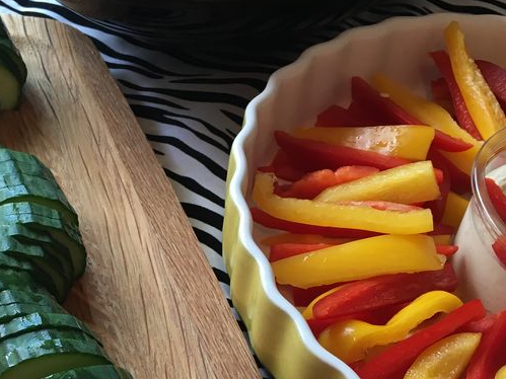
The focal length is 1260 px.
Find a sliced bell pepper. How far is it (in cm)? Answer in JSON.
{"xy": [342, 212], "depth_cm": 51.8}
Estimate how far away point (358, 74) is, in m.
0.600
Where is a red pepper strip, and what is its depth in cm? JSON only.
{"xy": [383, 292], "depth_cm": 50.2}
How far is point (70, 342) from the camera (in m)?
0.490
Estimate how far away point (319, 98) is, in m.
0.597
